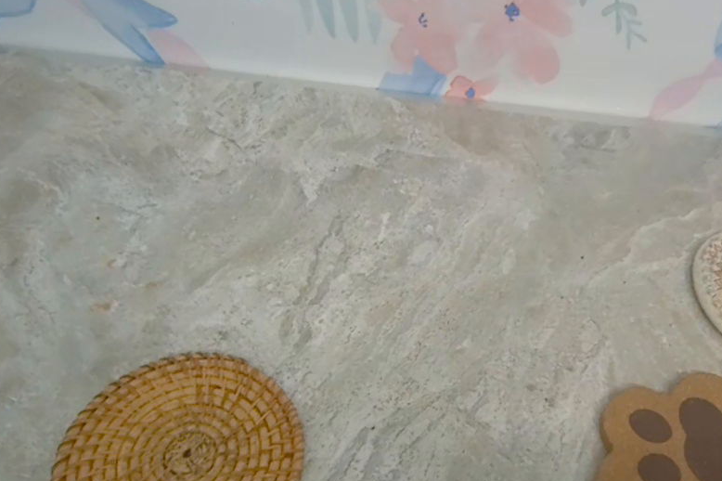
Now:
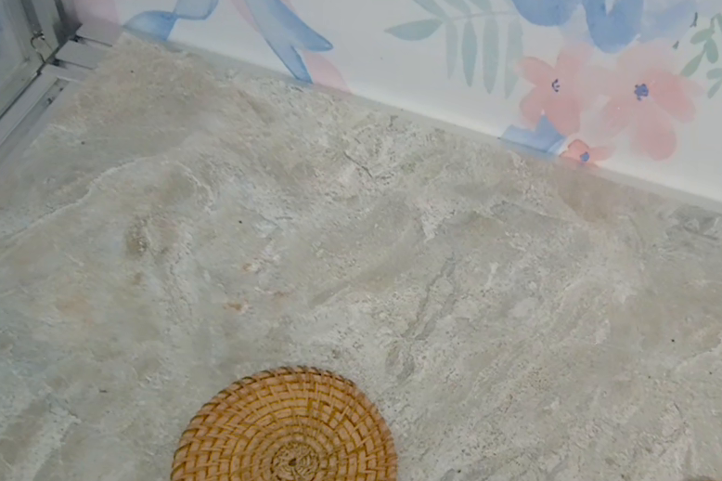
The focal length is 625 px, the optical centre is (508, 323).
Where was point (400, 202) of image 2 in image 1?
[275, 169]
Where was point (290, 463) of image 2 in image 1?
[185, 455]
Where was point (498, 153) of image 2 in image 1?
[376, 102]
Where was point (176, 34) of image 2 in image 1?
[2, 36]
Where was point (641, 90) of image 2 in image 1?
[512, 10]
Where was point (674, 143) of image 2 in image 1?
[557, 62]
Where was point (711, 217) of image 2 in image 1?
[607, 131]
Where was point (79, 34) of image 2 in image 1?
out of view
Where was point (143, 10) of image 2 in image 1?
out of view
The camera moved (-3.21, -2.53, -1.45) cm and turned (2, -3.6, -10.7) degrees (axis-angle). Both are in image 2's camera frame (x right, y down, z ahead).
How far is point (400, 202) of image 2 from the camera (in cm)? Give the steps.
Same point in image 1: (275, 169)
Lens distortion: small, but non-square pixels can throw off triangulation
Depth ~ 43.0 cm
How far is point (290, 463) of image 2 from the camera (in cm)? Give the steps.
Same point in image 1: (185, 455)
Lens distortion: small, but non-square pixels can throw off triangulation
Depth ~ 31.3 cm
